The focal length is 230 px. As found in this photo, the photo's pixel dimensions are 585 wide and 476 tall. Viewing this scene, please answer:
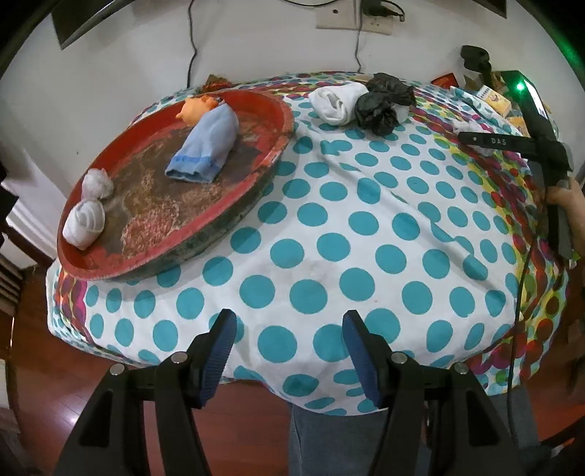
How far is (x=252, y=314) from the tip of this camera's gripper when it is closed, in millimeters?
28

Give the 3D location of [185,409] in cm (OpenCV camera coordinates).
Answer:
(-3.0, 4.6, 4.9)

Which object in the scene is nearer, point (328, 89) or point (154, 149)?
point (328, 89)

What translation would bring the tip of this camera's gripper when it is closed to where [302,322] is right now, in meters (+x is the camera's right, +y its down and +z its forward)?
(0.009, 0.010, 0.008)

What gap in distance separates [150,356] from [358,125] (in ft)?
1.021

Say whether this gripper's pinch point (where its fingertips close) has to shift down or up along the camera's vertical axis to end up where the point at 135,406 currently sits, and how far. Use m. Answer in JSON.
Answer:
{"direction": "down", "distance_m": 0.021}

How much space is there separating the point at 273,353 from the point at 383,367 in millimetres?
79

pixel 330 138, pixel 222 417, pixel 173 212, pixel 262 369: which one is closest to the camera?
pixel 262 369

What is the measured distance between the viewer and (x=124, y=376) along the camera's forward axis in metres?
0.057

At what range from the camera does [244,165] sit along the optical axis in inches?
8.64

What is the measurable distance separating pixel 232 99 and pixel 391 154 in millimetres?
246

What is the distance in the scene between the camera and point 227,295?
0.152 meters

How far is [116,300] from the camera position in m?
0.156

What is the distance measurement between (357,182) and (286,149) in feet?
0.298

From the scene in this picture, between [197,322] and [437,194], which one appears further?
[437,194]

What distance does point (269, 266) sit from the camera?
0.526ft

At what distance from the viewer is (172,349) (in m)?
0.134

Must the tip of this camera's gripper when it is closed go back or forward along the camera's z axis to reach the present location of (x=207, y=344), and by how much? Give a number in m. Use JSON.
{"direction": "back", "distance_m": 0.046}

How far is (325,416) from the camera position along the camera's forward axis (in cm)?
18.4

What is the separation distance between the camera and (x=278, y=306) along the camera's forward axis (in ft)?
0.476

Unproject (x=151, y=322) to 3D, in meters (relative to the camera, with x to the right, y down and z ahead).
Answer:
(-0.106, 0.054, 0.145)

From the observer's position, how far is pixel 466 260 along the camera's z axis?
131 mm

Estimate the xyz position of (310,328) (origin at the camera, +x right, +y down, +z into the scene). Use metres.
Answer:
(0.014, 0.048, 0.136)

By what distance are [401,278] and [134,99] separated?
64.6 cm

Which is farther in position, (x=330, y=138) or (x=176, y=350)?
(x=330, y=138)

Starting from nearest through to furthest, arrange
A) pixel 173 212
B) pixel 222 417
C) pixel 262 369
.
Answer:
pixel 262 369 < pixel 173 212 < pixel 222 417

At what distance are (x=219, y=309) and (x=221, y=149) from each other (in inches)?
6.20
